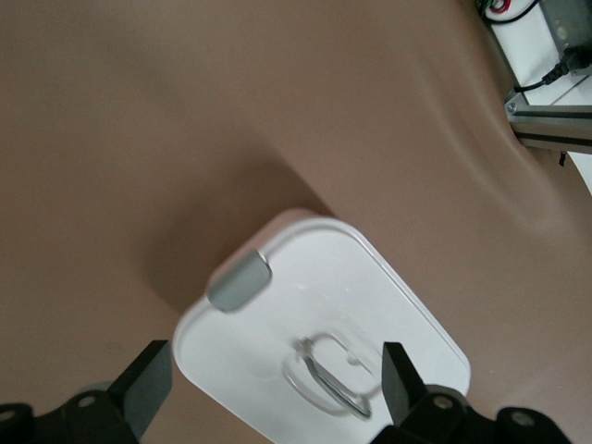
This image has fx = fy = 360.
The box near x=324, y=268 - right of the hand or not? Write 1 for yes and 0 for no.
1
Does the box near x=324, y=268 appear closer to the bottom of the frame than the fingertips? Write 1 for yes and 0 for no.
0.
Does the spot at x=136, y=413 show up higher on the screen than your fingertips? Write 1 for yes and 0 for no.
0.
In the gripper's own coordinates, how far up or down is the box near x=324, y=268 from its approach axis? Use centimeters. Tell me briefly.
0.3 centimeters up in the tool frame.
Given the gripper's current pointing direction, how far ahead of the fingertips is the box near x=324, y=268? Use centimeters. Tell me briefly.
19.2 centimeters more.
